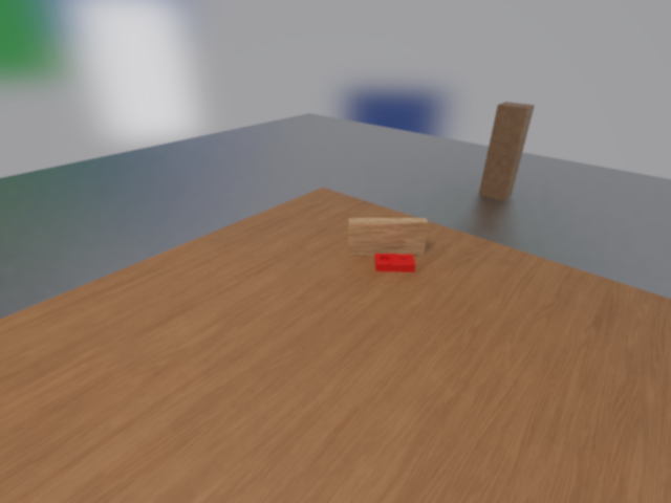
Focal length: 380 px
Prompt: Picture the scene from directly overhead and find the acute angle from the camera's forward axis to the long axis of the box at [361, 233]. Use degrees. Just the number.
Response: 88

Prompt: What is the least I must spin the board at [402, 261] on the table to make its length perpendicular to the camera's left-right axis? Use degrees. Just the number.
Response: 89

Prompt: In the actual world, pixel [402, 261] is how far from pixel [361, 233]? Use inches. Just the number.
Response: 4

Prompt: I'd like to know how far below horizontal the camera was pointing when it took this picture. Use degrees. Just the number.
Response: 31

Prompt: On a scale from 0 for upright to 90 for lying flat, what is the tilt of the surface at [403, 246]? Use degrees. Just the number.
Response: 0

